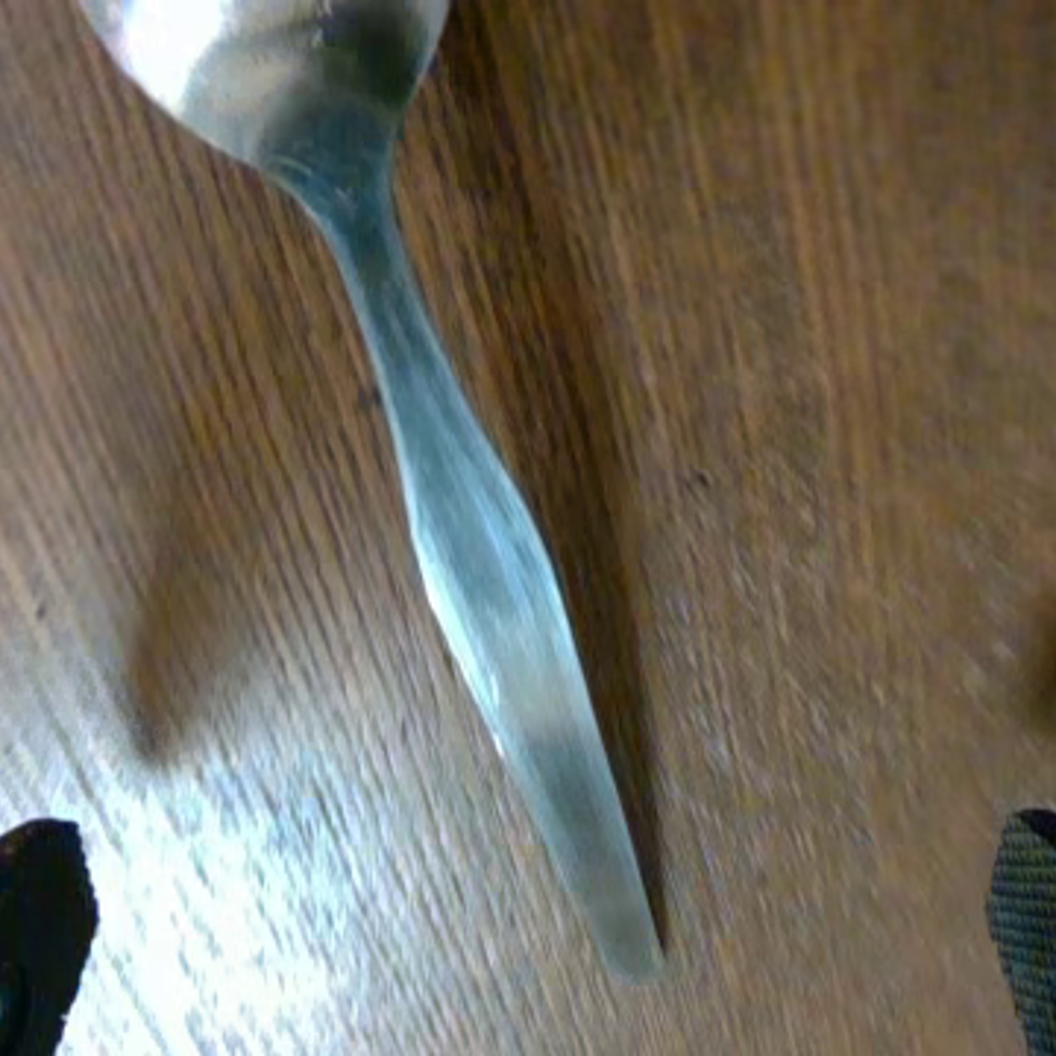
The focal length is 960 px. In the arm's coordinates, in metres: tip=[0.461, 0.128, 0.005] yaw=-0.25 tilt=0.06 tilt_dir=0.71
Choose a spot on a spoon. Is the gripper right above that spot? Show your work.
Spoon: at (283, 74)
Going straight down, the gripper lands at: (537, 793)
Offset right in the picture ~ -0.020 m
Offset up in the picture ~ 0.072 m
Picture right, in the arm's axes = (cos(yaw), sin(yaw)) = (cos(-0.25), sin(-0.25)) = (0.969, -0.247)
Picture up, in the arm's axes = (-sin(yaw), cos(yaw)) = (0.247, 0.969)
Move = offset right * picture right + offset up * picture up = -0.020 * (0.969, -0.247) + 0.072 * (0.247, 0.969) = (-0.002, 0.075) m
New position = tip + move = (0.461, 0.128) + (-0.002, 0.075) = (0.459, 0.203) m
Distance to move = sqrt((-0.002)**2 + 0.075**2) = 0.075 m
Lined up (within 0.02 m)? 0.075 >= 0.02, so no
